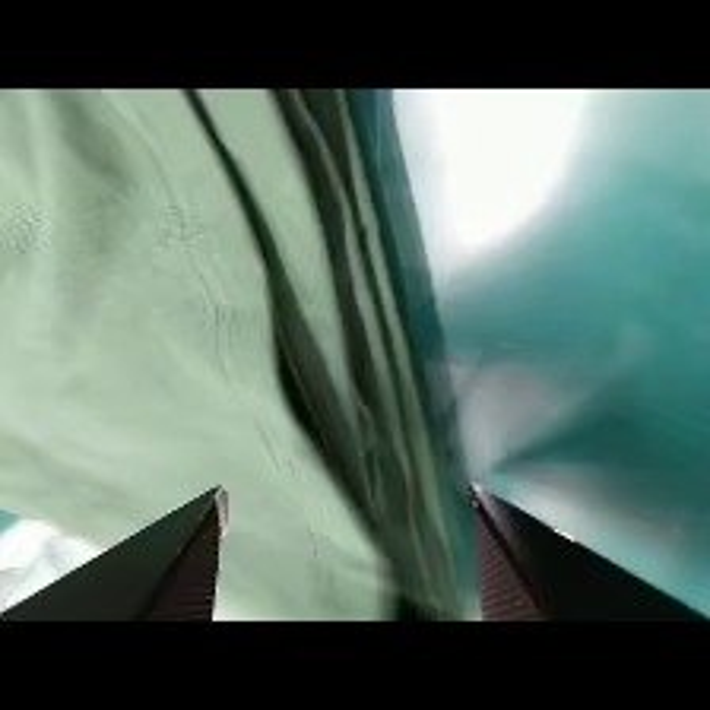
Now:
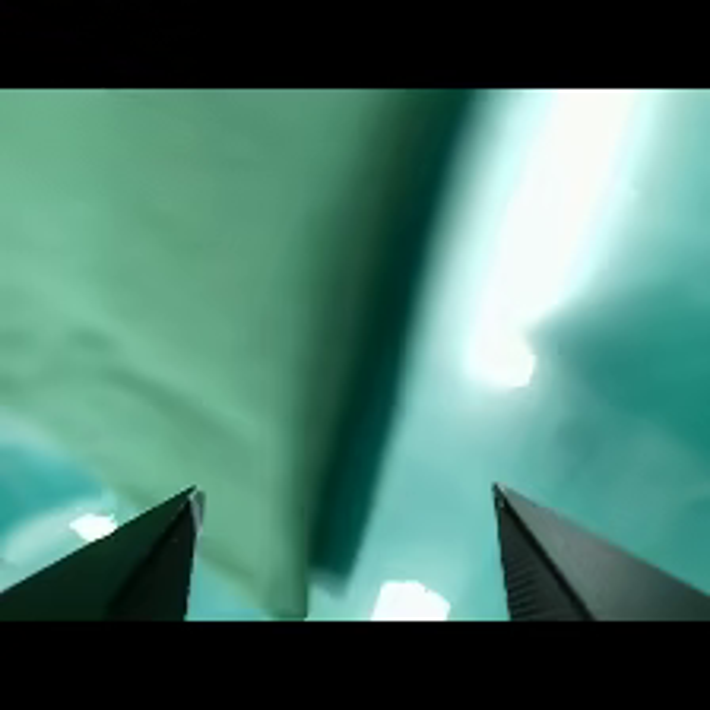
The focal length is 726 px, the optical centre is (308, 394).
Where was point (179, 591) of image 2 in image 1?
on the gripper
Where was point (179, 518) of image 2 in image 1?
on the gripper
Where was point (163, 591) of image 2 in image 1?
on the gripper
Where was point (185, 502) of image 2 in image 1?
on the gripper
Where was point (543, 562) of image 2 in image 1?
on the gripper
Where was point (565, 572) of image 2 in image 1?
on the gripper
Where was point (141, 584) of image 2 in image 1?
on the gripper
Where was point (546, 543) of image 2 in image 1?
on the gripper
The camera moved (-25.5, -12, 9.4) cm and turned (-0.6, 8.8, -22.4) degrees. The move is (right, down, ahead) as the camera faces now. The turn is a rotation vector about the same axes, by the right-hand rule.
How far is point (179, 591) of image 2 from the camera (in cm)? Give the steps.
In image 1: it moves with the camera, so can't triangulate
Depth ≈ 15.3 cm
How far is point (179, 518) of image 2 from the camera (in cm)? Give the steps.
In image 1: it moves with the camera, so can't triangulate
Depth ≈ 14.9 cm
